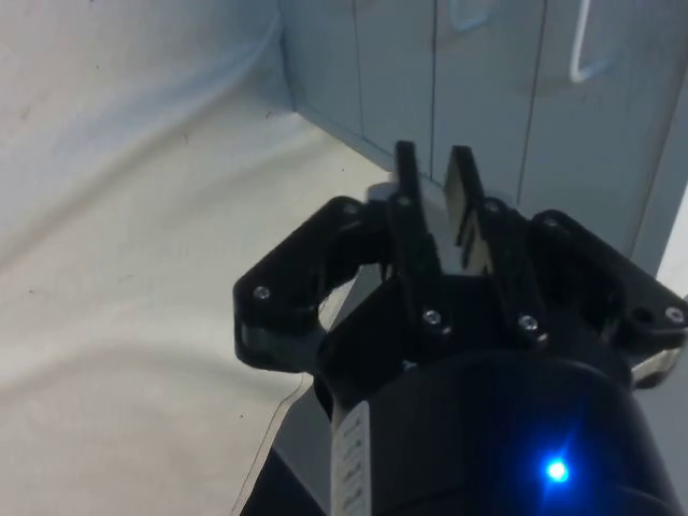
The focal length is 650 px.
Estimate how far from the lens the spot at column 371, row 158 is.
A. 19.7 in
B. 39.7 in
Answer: A.
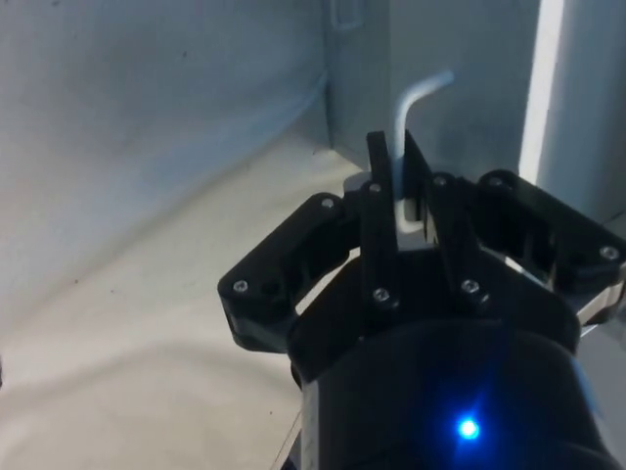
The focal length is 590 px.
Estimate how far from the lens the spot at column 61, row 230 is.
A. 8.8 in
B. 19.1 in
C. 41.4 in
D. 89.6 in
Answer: B.
